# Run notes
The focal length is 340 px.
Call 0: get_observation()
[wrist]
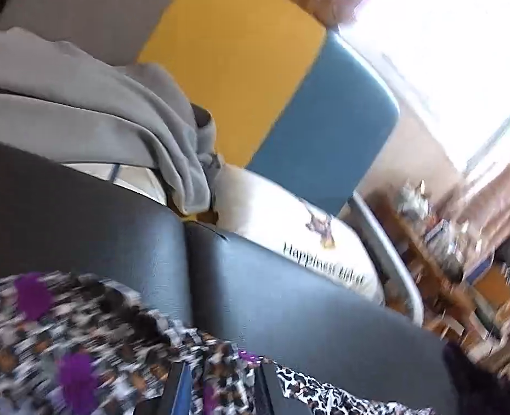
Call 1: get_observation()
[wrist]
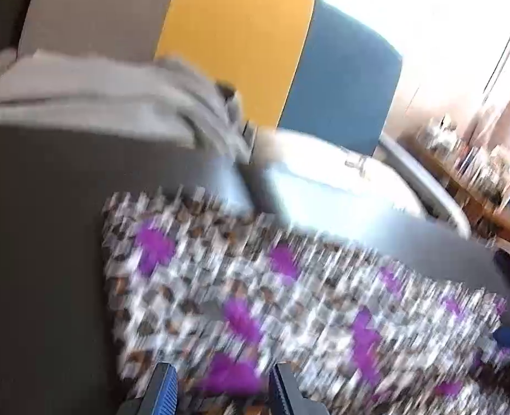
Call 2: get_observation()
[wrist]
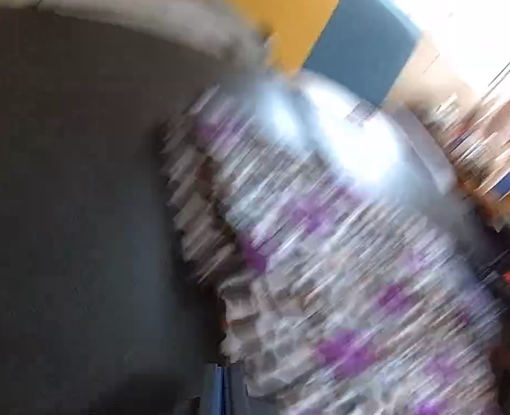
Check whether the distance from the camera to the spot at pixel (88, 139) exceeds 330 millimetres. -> nope
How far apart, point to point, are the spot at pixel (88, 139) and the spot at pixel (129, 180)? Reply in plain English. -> Estimated: 40 millimetres.
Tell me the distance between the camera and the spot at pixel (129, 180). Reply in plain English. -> About 183 millimetres from the camera.
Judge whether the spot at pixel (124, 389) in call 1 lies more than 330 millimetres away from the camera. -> nope
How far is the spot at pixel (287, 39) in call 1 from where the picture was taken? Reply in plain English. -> Depth: 863 millimetres.
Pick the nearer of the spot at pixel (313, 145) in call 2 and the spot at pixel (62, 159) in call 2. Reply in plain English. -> The spot at pixel (62, 159) in call 2, I think.
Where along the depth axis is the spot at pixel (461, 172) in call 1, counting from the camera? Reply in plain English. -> Looks like 1269 millimetres.
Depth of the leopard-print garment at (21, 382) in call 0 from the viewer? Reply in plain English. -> Roughly 123 millimetres from the viewpoint.
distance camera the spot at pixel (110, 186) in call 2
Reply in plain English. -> Maybe 173 millimetres.
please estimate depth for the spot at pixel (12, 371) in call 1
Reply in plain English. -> About 122 millimetres from the camera.
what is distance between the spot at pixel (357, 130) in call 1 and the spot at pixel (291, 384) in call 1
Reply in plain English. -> Close to 1053 millimetres.
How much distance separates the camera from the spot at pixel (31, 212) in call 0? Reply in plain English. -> 228 millimetres.
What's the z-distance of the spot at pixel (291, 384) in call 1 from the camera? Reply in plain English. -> About 94 millimetres from the camera.
